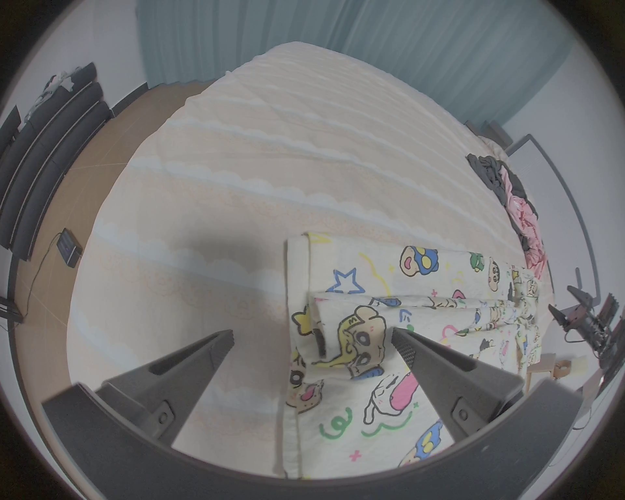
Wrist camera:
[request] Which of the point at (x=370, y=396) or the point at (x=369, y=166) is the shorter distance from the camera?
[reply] point at (x=370, y=396)
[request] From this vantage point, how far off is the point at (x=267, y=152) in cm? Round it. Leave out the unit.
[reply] 15
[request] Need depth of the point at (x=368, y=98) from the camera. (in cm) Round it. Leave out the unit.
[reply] 29
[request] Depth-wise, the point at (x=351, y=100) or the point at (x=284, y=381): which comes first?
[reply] point at (x=284, y=381)
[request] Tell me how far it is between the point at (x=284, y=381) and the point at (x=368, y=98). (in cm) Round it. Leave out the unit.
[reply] 50
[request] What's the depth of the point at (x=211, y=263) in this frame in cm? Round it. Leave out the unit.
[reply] 10
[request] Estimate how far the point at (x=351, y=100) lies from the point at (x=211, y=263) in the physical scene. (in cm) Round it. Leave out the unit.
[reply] 37
